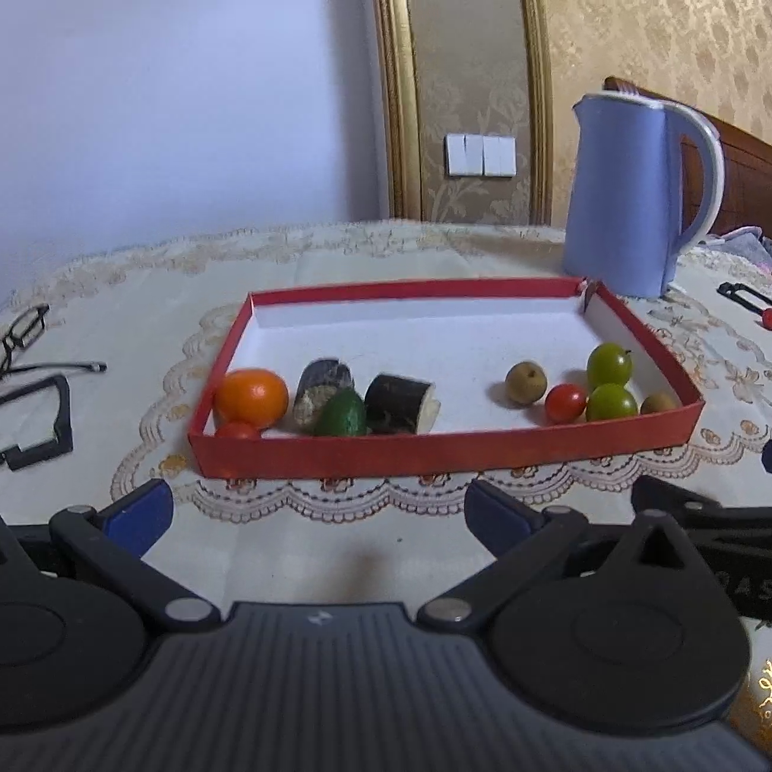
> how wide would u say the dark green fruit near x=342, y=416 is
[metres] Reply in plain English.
0.023 metres
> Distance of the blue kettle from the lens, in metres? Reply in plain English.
I'd say 0.381 metres.
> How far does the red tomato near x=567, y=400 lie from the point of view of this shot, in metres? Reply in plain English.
Estimated at 0.237 metres.
